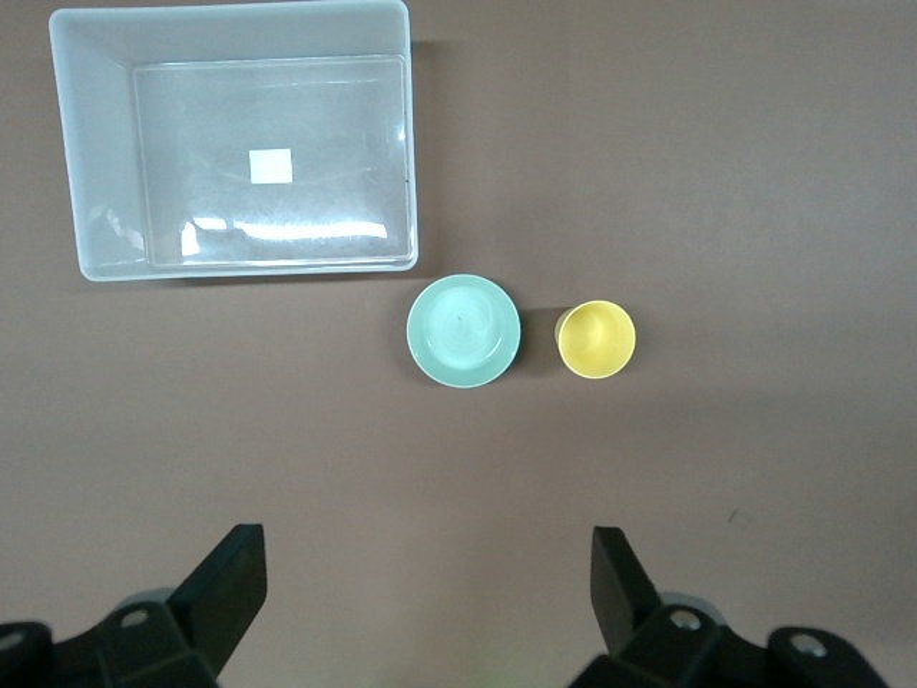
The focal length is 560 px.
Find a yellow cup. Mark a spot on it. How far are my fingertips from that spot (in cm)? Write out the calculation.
Where the fingertips would meet: pixel (428, 560), depth ≈ 16.4 cm
Yellow cup: pixel (593, 336), depth ≈ 59.3 cm
Forward = object depth - fingertip depth = 59.3 - 16.4 = 42.9 cm
Right of the fingertips ≈ 15.0 cm
Down from the fingertips ≈ -7.7 cm
Total distance = √(forward² + right² + down²) = √(42.9² + 15.0² + (-7.7)²) = 46.1 cm
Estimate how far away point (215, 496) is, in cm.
65.1
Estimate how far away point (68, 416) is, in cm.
63.7
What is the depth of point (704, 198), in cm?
60.9
